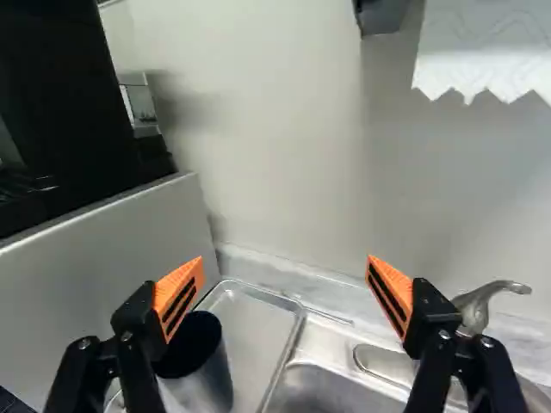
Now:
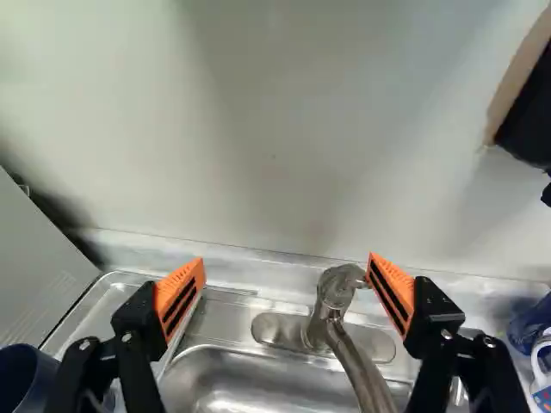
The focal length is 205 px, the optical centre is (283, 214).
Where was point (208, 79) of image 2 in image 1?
[367, 140]
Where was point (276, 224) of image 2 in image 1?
[387, 256]
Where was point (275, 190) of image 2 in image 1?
[395, 224]
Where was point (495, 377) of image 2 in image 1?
on the gripper
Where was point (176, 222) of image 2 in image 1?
[292, 244]
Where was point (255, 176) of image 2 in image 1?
[380, 211]
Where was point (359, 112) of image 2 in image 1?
[488, 166]
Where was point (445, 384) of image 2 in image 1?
on the gripper
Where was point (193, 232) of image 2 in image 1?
[303, 255]
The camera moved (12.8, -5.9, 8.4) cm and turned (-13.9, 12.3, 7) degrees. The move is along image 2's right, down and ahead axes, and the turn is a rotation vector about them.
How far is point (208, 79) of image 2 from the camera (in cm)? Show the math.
Match in image 1: (367, 140)
Lens distortion: small
With the camera's turn undone = (367, 140) rotated by (13.9, -12.3, -7) degrees = (313, 76)
Disparity in x = 313 - 208 = 105 px
Pixels from centre = 313 - 283 = 30 px
Depth = (focal length * move right - pixels from centre * move ahead) / disparity = (205 * 12.8 - 30 * 8.4) / 105 = (2624 - 252) / 105 = 2372 / 105 = 22.6 cm
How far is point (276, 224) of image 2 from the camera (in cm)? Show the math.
Match in image 1: (387, 256)
Lens distortion: small
With the camera's turn undone = (387, 256) rotated by (13.9, -12.3, -7) degrees = (336, 195)
Disparity in x = 336 - 276 = 60 px
Pixels from centre = 336 - 283 = 53 px
Depth = (focal length * move right - pixels from centre * move ahead) / disparity = (205 * 12.8 - 53 * 8.4) / 60 = (2624 - 445.2) / 60 = 2178.8 / 60 = 36.3 cm
